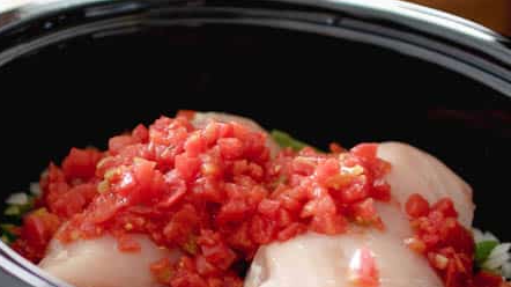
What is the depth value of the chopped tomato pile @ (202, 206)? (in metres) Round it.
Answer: Maybe 0.59 metres.
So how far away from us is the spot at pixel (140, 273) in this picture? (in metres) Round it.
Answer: It's about 0.58 metres away.
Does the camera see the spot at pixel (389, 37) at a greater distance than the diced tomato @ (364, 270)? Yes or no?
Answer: Yes.
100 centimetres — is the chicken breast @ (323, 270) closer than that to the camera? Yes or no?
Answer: Yes.
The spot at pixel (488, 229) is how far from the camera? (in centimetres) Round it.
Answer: 67 centimetres.
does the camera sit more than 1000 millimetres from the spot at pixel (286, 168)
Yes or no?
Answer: No.
